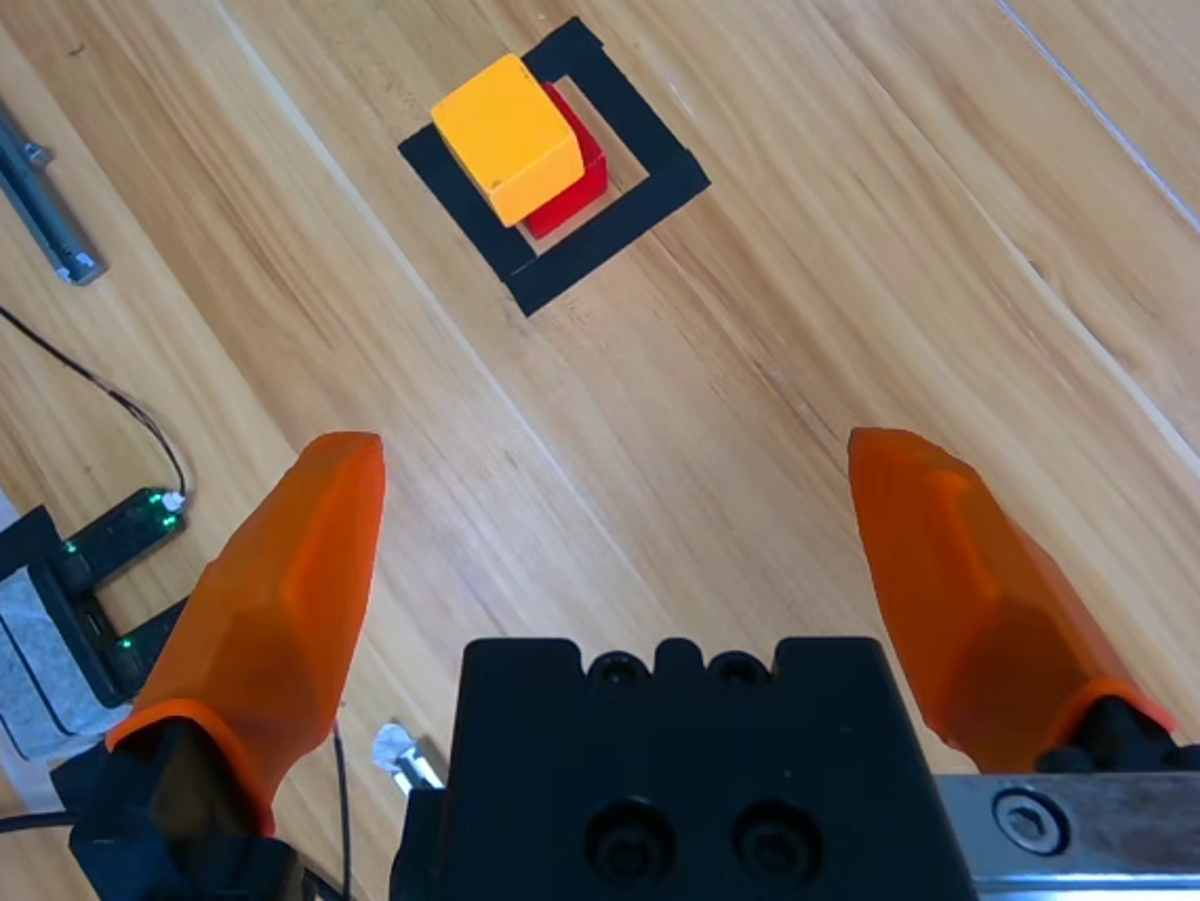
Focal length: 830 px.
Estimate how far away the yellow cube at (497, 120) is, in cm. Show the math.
Real size ≈ 5.2 cm
Endpoints: (468, 80), (552, 196)
Apparent size = √((552 − 468)² + (196 − 80)²) = 143 px
Distance = focal length × real size / apparent size = 830 × 5.2 / 143 = 30.2 cm
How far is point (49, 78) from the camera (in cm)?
39.3
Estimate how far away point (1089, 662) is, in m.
0.09
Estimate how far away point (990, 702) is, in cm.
10.4
